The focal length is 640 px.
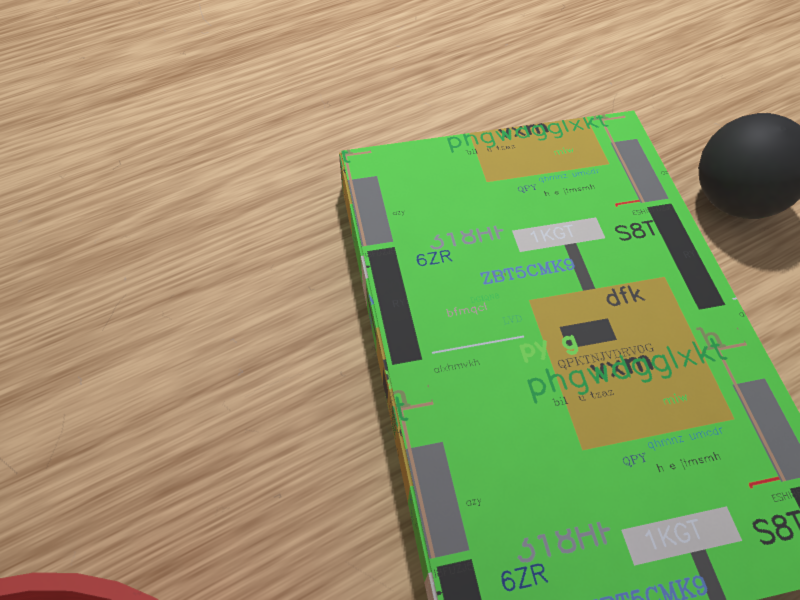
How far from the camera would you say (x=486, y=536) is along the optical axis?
0.616ft

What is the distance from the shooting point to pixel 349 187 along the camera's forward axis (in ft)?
0.832

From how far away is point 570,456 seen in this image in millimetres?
200

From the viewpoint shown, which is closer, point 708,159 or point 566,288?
point 566,288

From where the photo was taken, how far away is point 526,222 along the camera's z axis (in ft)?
0.809

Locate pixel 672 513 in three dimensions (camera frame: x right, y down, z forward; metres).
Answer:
(0.082, 0.064, 0.192)

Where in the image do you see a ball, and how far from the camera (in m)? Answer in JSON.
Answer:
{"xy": [752, 166], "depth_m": 0.247}

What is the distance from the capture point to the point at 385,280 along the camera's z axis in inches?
9.13

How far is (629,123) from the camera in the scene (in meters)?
0.275

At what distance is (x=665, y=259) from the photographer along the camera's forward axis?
23.9 centimetres

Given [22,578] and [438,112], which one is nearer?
[22,578]

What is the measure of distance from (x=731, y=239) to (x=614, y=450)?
0.125 m

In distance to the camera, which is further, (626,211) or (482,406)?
(626,211)

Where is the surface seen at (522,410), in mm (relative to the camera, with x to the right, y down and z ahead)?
(40, 36, 208)

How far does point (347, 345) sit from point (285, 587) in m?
0.086

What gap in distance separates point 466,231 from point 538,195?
3.5 centimetres

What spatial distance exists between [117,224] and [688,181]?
250 mm

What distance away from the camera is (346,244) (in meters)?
0.266
